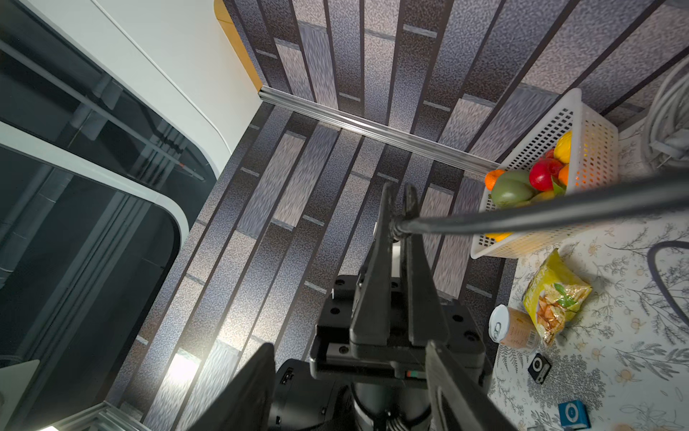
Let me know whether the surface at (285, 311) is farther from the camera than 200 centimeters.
no
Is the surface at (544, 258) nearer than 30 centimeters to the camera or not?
no
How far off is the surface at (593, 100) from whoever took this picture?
I'd estimate 47 centimeters.
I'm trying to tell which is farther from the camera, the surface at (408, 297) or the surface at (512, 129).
I'd go with the surface at (512, 129).
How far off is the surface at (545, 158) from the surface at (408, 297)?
The distance is about 58 centimeters.
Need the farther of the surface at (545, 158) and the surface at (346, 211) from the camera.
The surface at (346, 211) is further.
